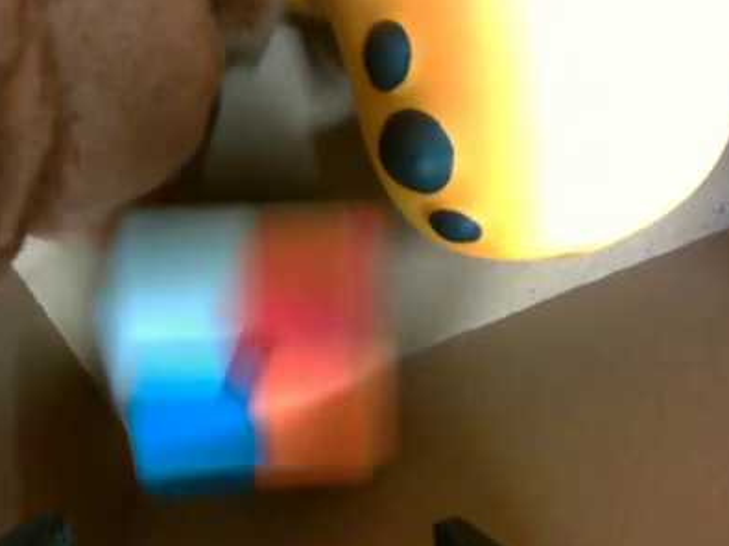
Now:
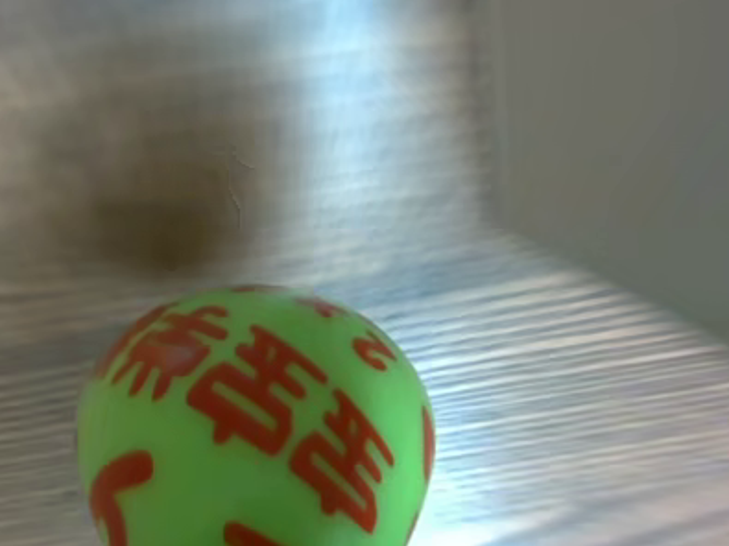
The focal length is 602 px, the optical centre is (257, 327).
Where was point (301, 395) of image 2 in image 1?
moved
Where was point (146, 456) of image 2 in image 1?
moved
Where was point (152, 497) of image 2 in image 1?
moved
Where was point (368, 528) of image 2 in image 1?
moved
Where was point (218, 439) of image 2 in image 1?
moved
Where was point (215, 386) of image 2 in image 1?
moved
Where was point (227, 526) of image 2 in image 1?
moved
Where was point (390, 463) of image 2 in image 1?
moved
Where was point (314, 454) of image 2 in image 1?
moved
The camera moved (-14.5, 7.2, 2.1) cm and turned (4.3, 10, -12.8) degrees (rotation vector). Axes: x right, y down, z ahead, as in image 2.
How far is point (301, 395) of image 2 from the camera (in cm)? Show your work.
Same point in image 1: it moved, so can't triangulate
Depth ≈ 7.0 cm
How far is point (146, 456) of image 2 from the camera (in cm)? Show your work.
Same point in image 1: it moved, so can't triangulate
Depth ≈ 6.7 cm
